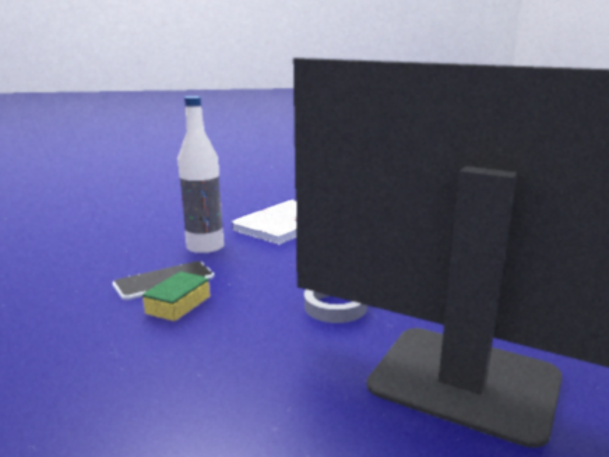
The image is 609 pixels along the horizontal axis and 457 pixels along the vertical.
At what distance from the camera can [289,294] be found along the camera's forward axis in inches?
35.09

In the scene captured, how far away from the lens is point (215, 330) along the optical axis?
2.573ft

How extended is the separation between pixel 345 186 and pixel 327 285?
147 mm

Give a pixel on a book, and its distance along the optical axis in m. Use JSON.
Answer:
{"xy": [270, 224], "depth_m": 1.166}

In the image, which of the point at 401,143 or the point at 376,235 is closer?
the point at 401,143

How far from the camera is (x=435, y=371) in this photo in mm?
660

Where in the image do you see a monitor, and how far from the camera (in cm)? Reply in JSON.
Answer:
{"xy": [545, 221], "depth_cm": 54.0}

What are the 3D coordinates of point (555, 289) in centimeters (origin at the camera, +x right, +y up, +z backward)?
(27.6, -6.8, -55.6)

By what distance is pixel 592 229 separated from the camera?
20.39 inches

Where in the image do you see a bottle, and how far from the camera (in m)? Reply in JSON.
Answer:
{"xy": [200, 185], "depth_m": 1.022}

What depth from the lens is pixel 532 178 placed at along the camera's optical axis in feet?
1.753

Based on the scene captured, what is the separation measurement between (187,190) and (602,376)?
0.769 m

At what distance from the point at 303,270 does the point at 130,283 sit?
14.09 inches

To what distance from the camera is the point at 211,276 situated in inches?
37.35

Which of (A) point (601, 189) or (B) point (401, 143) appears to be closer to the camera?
(A) point (601, 189)

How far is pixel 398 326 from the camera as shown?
0.785m

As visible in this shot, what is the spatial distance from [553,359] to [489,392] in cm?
14.2

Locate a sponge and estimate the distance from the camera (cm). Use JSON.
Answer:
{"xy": [176, 295], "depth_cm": 81.5}

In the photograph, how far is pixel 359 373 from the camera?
0.675 meters

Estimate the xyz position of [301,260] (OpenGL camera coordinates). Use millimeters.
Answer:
(-5, -45, -728)
